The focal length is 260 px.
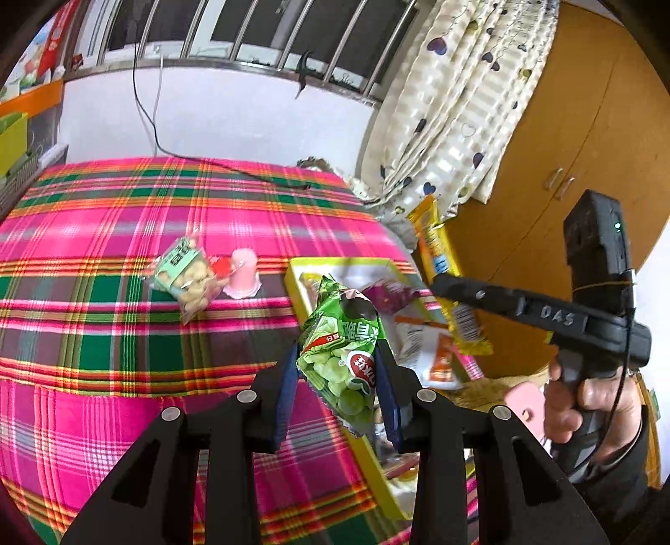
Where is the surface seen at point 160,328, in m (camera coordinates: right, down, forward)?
(-0.161, 0.044, 0.198)

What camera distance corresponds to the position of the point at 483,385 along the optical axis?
0.21 meters

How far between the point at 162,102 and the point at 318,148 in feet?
1.66

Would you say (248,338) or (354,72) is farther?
(354,72)

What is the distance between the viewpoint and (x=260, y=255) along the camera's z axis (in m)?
0.32

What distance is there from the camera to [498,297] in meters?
0.14

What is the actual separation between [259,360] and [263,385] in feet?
0.48

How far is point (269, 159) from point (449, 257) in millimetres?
700

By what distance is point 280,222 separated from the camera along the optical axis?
385 mm

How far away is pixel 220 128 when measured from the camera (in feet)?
1.92

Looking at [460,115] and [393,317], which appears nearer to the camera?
[393,317]

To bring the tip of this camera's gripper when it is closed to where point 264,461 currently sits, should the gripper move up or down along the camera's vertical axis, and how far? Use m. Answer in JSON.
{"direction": "down", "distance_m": 0.104}

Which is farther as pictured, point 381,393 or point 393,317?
point 393,317

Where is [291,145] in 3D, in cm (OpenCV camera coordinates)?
(-12.8, -41.5, 70.1)

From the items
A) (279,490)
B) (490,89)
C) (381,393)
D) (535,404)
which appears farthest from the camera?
(490,89)

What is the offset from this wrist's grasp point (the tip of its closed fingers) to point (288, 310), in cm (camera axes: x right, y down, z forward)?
(-4.7, -0.3, 14.3)

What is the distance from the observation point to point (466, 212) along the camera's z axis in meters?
0.93

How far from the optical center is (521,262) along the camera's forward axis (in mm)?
739

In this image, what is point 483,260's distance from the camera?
0.88 metres

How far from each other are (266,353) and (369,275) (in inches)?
7.45

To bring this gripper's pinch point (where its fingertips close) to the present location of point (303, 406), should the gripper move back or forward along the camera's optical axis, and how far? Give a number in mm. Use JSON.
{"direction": "forward", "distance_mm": 74}

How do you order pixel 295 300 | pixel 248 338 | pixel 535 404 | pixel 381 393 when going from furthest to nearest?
pixel 535 404 → pixel 295 300 → pixel 248 338 → pixel 381 393

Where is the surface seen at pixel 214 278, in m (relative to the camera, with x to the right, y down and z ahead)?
(-0.110, -0.003, 0.221)

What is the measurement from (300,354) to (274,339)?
135 millimetres

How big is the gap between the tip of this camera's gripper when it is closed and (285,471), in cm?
12.2

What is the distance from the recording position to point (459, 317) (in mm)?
174
